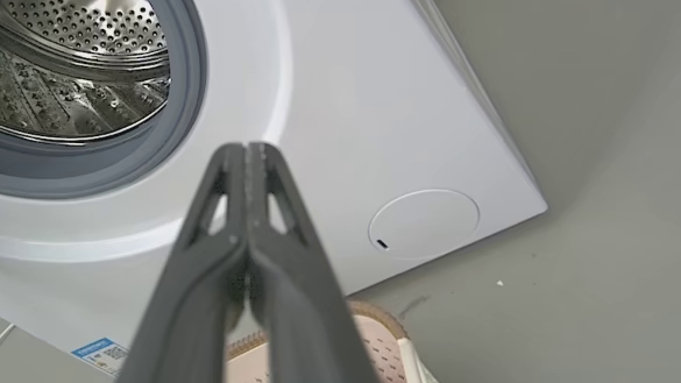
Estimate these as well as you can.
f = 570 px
Nearer to camera: the spot at pixel [270, 82], or the spot at pixel [490, 353]?

The spot at pixel [270, 82]

What depth does the camera see the spot at pixel [86, 227] at? [inches] A rough figure will do.

24 inches

For the log: distance between the spot at pixel [86, 227] and the spot at pixel [583, 373]? [inches] A rough figure will do.

20 inches

Estimate depth: the spot at pixel [452, 79]. [inches] A rough figure will do.

20 inches

Tell me the distance from the camera to the spot at pixel [583, 373]. [inches] A rough figure will do.

23 inches

distance from camera to the spot at pixel [520, 334]? [inches] A rough figure will do.

25 inches

